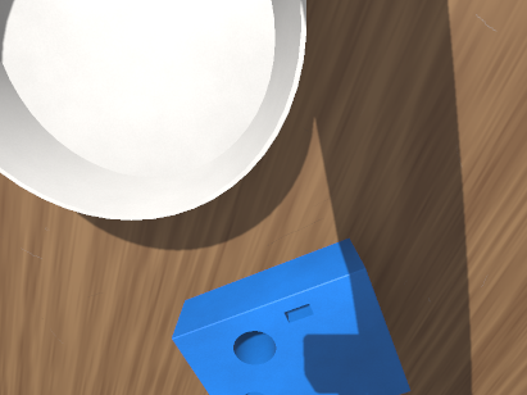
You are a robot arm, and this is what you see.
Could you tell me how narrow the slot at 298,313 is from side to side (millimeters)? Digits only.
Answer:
7
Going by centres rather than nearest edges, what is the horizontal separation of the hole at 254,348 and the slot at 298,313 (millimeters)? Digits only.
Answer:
31
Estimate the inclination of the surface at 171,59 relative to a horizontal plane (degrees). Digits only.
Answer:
0
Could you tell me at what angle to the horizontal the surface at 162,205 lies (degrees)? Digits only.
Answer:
76
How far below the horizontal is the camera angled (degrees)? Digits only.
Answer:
72
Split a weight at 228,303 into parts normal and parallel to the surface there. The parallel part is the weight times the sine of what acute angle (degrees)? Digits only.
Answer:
90
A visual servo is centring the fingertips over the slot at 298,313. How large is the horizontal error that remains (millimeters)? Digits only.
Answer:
37
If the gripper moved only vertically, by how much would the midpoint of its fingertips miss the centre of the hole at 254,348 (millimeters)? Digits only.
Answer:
20
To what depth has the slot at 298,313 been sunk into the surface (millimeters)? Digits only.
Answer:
6
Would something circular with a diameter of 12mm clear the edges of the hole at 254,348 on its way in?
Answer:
yes
